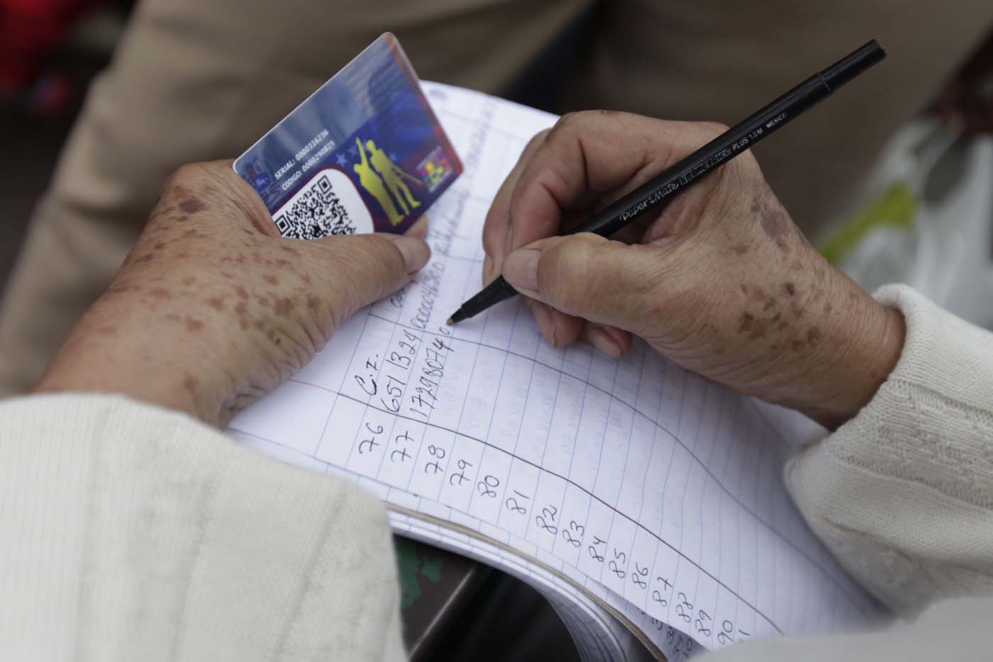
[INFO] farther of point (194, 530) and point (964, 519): point (964, 519)
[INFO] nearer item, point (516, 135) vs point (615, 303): point (615, 303)
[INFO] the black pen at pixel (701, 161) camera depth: 0.34 m
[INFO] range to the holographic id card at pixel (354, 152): 0.36 m
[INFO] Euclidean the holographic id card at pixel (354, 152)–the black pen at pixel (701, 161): 0.11 m
